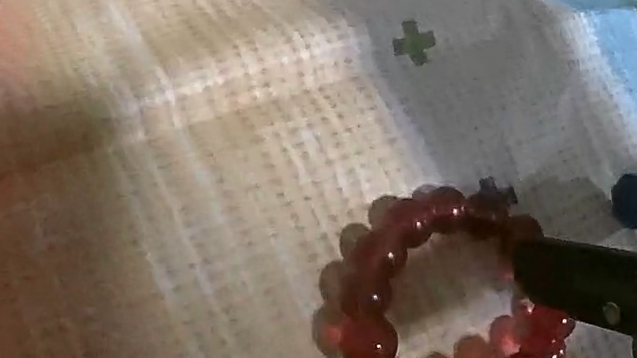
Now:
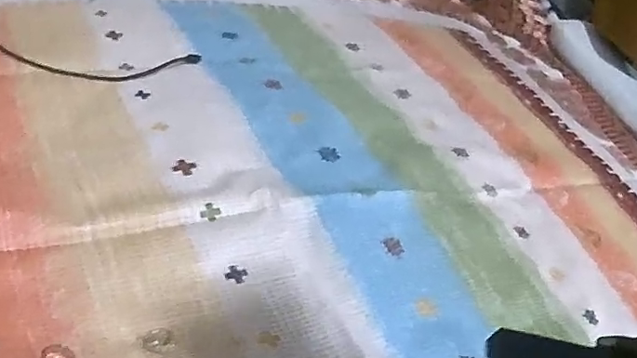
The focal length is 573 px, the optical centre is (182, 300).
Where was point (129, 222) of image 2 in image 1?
[235, 79]
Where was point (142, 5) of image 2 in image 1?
out of view
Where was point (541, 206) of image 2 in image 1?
out of view
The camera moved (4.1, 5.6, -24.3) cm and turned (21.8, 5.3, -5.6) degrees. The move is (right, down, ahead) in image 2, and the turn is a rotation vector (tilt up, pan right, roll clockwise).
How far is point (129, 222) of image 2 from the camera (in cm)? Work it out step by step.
In image 1: (235, 79)
Lens distortion: too large to triangulate
Estimated depth: about 40.9 cm
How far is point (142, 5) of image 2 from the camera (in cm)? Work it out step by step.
In image 1: out of view, so can't triangulate
Estimated depth: about 64.6 cm
